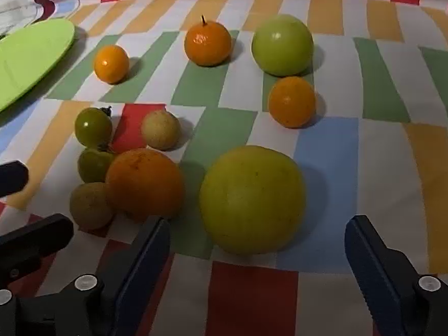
- Splitting the photo down the middle, which half would be wrong to throw away if the part of the green plate near (x=3, y=71) is needed, right or left?
= left
- If a horizontal line swept down the image from its top edge, which would it touch first, the yellow-green round fruit near (x=92, y=212) or the green apple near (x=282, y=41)?
= the green apple
- If this photo were printed across a two-page spread, which page would the yellow-green round fruit near (x=92, y=212) be on, left or right?
= left
- With a barrier placed midway between the green apple and the yellow-green round fruit near (x=92, y=212), which side of it in the image, right or left, would the arm reach to grab the green apple?
= right
